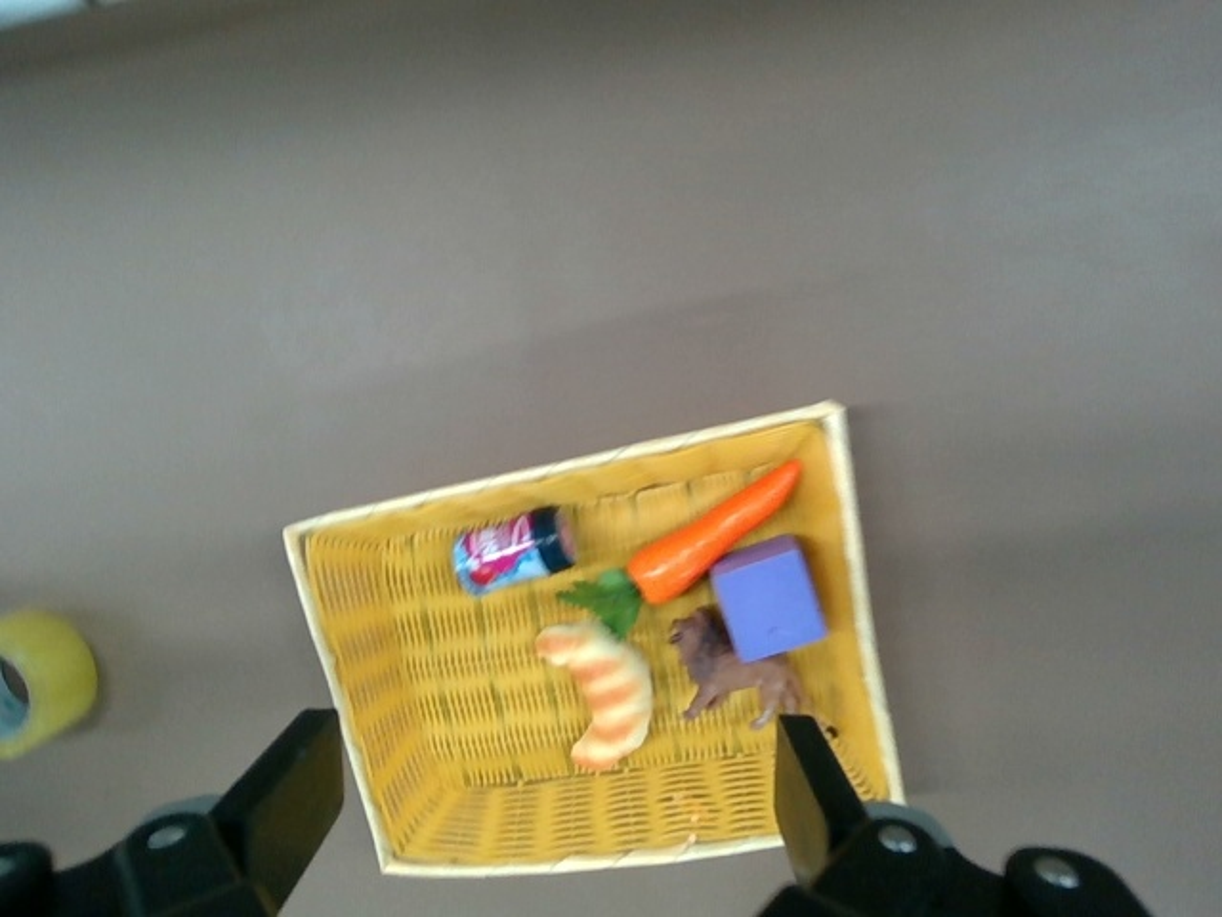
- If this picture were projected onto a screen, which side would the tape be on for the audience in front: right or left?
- Left
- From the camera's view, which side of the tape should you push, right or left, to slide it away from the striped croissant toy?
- Right
